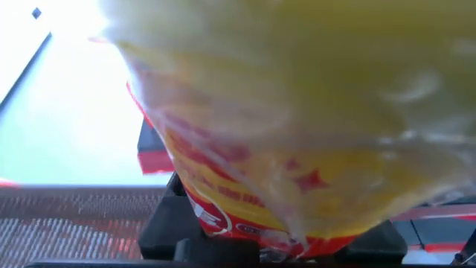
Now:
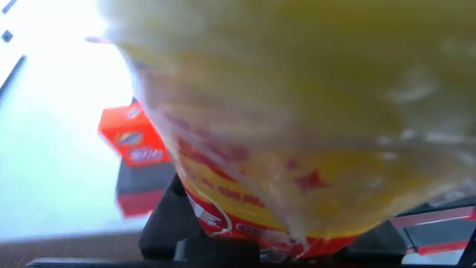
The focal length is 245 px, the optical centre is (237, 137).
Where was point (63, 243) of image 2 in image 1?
[94, 194]
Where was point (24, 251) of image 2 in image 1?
[62, 197]
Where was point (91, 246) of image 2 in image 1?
[118, 199]
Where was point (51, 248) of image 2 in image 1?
[84, 196]
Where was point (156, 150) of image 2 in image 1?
hidden
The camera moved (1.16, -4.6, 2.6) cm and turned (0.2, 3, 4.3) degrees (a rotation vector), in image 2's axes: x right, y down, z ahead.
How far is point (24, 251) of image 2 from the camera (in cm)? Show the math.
Same point in image 1: (62, 197)
Lens distortion: small
Corrected for the turn = (62, 197) rotated by (-0.2, -3, -4.3) degrees = (47, 214)
Disparity in y = 214 − 251 = -37 px
Pixels from centre = 214 − 137 = 77 px
Depth = (focal length × move down − pixels from centre × move ahead) / disparity = (245 × (-4.6) − 77 × 2.6) / (-37) = (-1127 − 200.2) / (-37) = -1327.2 / (-37) = 35.9 cm
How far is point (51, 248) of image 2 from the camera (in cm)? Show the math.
Same point in image 1: (84, 196)
Lens distortion: small
Corrected for the turn = (84, 196) rotated by (-0.2, -3, -4.3) degrees = (71, 211)
Disparity in y = 211 − 248 = -37 px
Pixels from centre = 211 − 137 = 74 px
Depth = (focal length × move down − pixels from centre × move ahead) / disparity = (245 × (-4.6) − 74 × 2.6) / (-37) = (-1127 − 192.4) / (-37) = -1319.4 / (-37) = 35.7 cm
